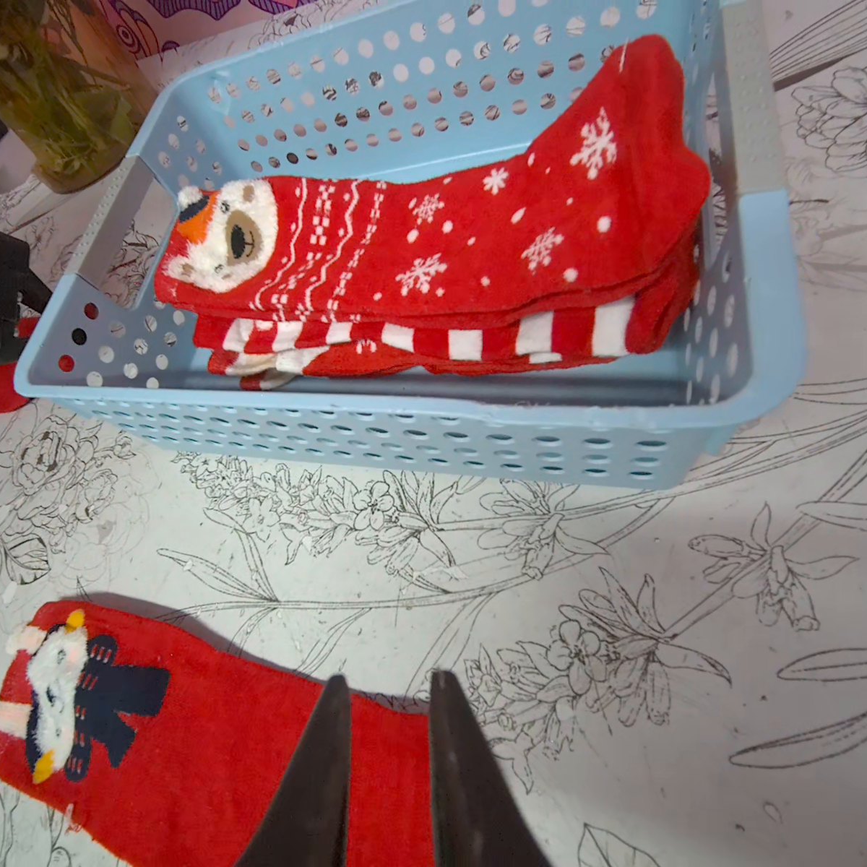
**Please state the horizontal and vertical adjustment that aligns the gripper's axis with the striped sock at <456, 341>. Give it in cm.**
right by 2.8 cm / up by 2.5 cm

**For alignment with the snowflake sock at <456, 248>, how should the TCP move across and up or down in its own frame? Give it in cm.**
right by 2.7 cm / up by 5.9 cm

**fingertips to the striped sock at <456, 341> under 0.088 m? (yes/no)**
no

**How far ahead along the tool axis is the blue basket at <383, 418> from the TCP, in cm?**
about 8.7 cm

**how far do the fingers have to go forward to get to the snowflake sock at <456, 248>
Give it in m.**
about 0.149 m

